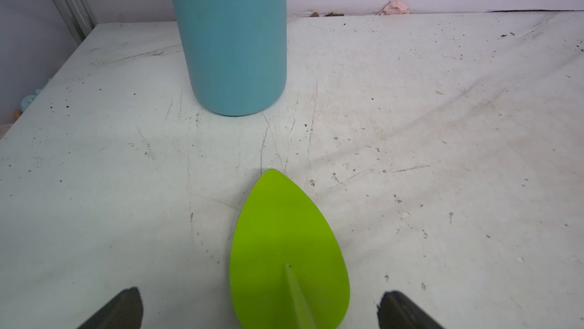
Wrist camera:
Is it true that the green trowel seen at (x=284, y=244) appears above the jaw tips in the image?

Yes.

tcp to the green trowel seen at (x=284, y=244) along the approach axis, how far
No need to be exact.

Approx. 6 cm.

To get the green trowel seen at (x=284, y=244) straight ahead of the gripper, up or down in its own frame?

Down.

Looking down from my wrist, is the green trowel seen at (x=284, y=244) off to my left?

No.

